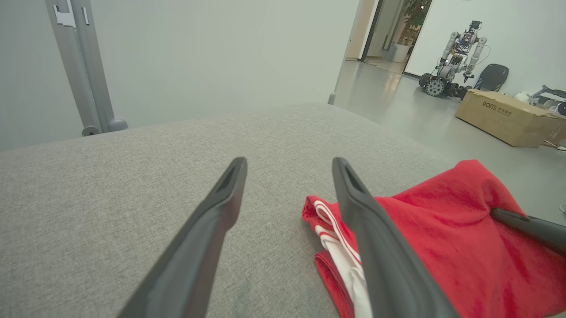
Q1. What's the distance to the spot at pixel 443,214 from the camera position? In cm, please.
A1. roughly 20.5cm

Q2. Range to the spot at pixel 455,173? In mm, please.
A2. roughly 217mm

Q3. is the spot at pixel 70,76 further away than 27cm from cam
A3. yep

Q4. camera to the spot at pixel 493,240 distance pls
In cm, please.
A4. roughly 18.6cm

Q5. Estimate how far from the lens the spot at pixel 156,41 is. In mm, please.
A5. roughly 547mm

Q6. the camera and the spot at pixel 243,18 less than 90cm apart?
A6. yep

